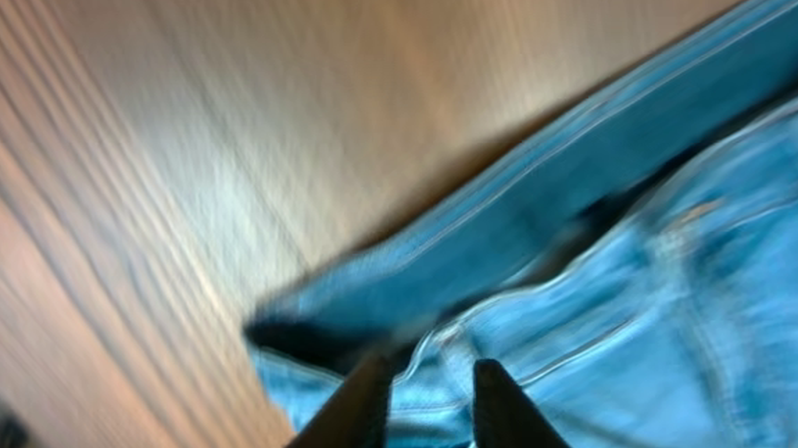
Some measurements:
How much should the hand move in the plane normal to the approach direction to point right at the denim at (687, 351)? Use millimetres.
126 mm right / 86 mm down
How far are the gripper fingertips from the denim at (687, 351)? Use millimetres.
183 mm
